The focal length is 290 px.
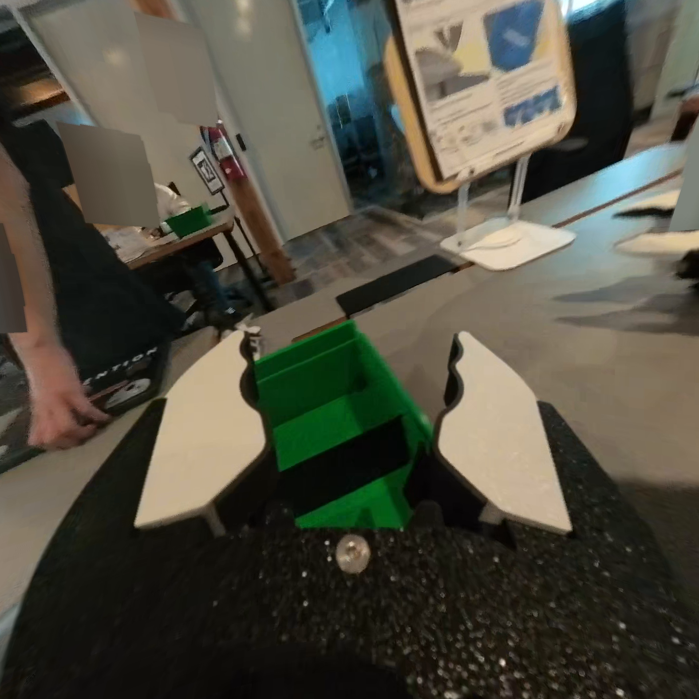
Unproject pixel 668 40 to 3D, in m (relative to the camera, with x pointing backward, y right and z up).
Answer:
(-2.767, 3.014, 2.914)

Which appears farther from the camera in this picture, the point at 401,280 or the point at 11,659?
the point at 401,280

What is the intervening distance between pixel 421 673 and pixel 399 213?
11.821 ft

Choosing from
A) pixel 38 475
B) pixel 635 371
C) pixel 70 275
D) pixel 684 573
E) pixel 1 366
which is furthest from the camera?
pixel 1 366

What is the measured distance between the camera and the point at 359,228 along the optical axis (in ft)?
10.767

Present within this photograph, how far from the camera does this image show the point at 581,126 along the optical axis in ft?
3.725

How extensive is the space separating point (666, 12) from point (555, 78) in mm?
4194

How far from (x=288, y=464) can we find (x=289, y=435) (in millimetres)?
44

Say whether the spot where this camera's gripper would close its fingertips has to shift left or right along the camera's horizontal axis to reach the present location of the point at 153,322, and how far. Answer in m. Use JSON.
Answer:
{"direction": "left", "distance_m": 0.486}

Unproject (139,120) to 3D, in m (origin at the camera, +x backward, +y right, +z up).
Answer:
(-2.835, -2.025, 2.212)

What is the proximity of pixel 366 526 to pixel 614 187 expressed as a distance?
866mm

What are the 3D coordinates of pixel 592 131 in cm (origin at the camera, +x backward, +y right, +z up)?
(-114.0, 94.3, 84.6)

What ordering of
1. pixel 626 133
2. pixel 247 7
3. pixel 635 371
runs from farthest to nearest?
pixel 247 7 > pixel 626 133 > pixel 635 371

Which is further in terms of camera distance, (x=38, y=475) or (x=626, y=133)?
(x=626, y=133)

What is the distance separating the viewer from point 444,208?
2956mm

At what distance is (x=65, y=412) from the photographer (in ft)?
1.480

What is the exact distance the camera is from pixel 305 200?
3.629m

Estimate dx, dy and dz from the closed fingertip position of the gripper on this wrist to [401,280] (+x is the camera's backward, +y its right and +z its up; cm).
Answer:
(-47.6, 11.0, 13.6)

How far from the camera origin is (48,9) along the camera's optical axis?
2370mm

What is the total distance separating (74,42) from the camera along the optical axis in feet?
8.181

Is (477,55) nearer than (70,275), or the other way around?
(477,55)

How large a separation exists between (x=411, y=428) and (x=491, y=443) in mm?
184

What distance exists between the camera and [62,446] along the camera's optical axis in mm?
461

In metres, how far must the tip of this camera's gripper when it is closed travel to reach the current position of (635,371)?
0.345

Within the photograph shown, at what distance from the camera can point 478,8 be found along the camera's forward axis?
445 mm

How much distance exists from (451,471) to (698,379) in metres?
0.381

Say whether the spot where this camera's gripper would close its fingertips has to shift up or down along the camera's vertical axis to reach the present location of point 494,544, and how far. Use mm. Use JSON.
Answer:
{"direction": "down", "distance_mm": 43}
